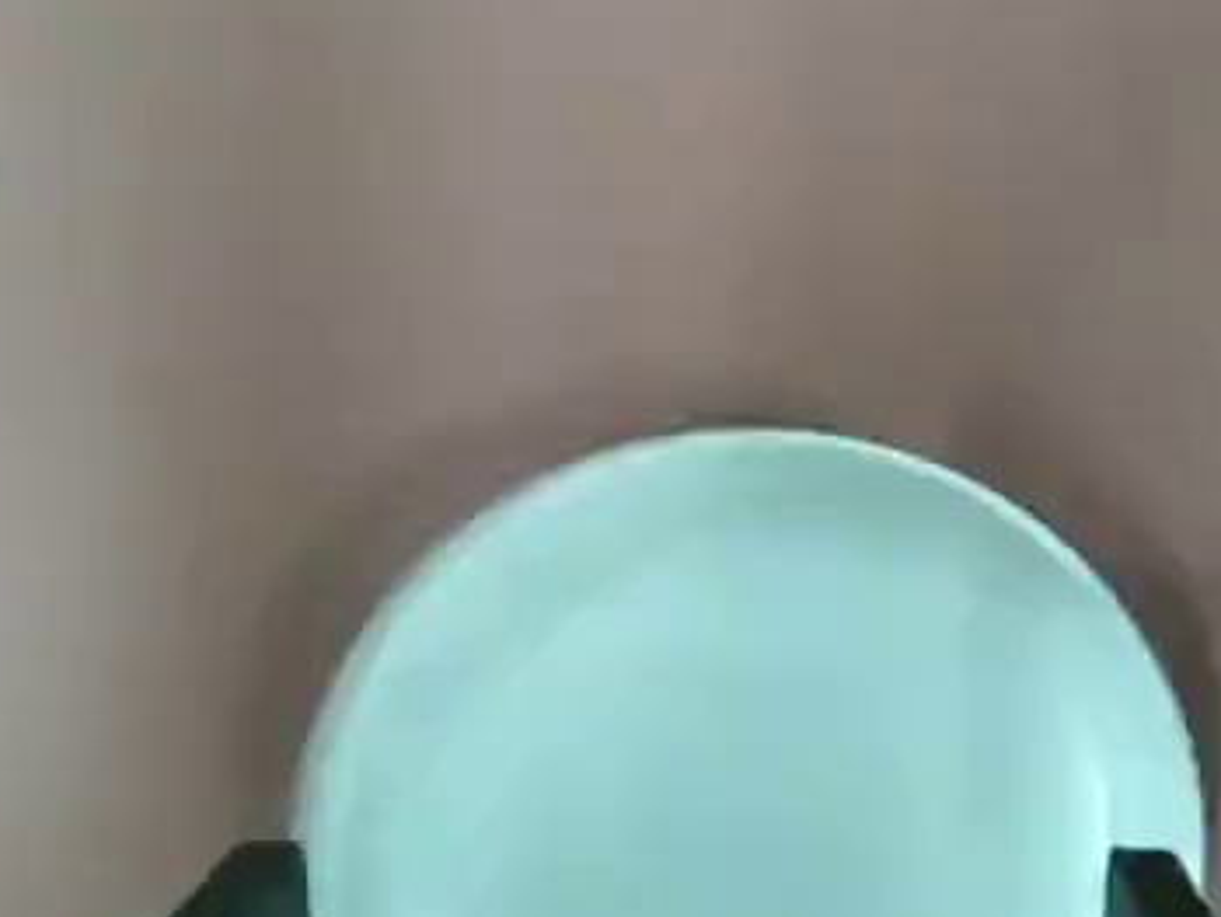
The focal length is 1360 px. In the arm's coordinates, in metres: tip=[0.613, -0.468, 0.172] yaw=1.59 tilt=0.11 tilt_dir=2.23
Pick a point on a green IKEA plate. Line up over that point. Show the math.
Green IKEA plate: at (723, 782)
Going straight down, the gripper lands at: (704, 601)
Gap right in the image ≈ 0.004 m
Gap up in the image ≈ -0.045 m
Image right, in the arm's axes = (cos(yaw), sin(yaw)) = (cos(1.59), sin(1.59)) = (-0.019, 1.000)
Image up, in the arm's axes = (-sin(yaw), cos(yaw)) = (-1.000, -0.019)
Move = gap right × image right + gap up × image up = 0.004 × (-0.019, 1.000) + (-0.045) × (-1.000, -0.019) = (0.045, 0.005) m
Target = tip + move = (0.613, -0.468) + (0.045, 0.005) = (0.658, -0.463) m
Length of the move = √(0.045² + 0.005²) = 0.045 m
Lined up already (within 0.02 m)? 0.045 ≥ 0.02, so no
